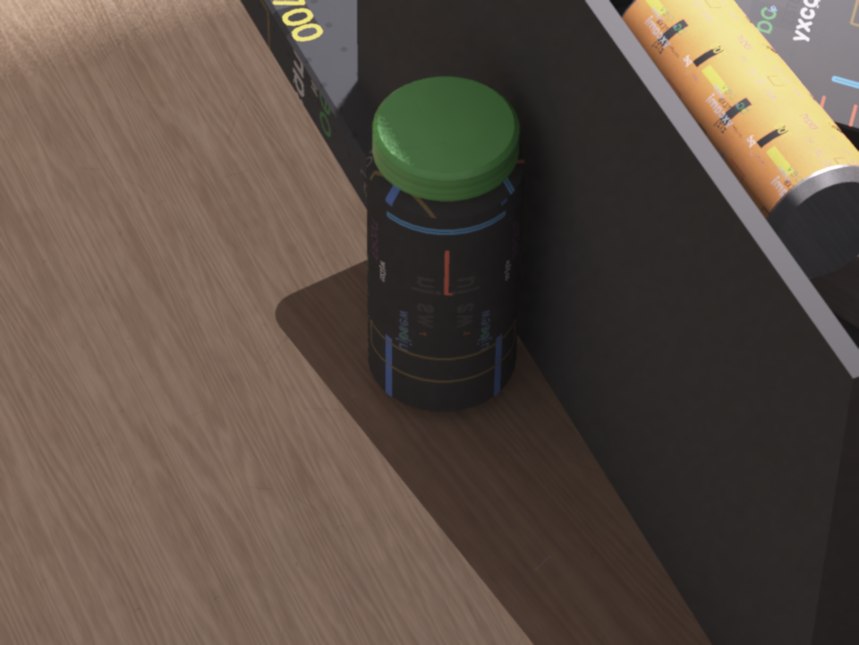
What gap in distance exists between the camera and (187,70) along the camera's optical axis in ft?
9.04

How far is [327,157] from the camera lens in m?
2.69

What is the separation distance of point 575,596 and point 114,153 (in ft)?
4.80

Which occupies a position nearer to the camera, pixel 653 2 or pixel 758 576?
pixel 758 576

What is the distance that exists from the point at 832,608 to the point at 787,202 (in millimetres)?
156

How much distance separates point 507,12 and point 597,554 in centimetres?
21.2

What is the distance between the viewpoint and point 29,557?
2414 mm

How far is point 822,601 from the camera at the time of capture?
45.32 inches

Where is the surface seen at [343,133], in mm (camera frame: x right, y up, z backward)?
(-38, 82, -1452)

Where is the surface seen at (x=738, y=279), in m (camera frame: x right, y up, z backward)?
(0.105, 0.014, -1.127)

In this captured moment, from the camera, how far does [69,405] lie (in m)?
2.51

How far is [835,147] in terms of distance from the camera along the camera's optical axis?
122.9cm

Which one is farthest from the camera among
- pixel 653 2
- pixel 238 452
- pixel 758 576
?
pixel 238 452

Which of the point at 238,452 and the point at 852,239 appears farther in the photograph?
the point at 238,452

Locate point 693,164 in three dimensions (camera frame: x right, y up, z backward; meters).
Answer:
(0.090, 0.054, -1.133)

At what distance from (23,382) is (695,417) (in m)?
1.38

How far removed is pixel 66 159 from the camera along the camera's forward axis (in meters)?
2.69

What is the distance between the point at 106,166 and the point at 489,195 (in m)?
1.46

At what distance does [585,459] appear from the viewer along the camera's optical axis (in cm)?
132.5

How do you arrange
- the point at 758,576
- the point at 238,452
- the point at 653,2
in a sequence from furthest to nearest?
the point at 238,452 → the point at 653,2 → the point at 758,576

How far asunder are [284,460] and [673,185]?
134.3 cm

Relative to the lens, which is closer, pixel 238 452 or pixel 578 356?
pixel 578 356

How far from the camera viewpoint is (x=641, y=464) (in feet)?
4.19
